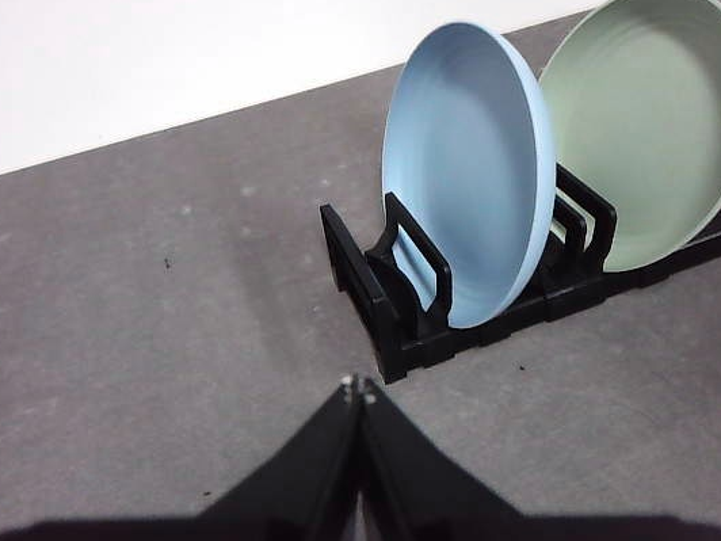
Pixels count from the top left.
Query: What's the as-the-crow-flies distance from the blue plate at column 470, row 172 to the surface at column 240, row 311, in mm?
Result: About 209 mm.
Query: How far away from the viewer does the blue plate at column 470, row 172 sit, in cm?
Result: About 41.3 cm.
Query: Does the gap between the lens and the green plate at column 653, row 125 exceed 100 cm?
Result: No.
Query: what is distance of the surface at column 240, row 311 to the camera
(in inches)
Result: About 19.2 in.
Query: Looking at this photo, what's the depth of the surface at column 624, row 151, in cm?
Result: About 45.1 cm.
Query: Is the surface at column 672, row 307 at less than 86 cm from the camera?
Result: Yes.
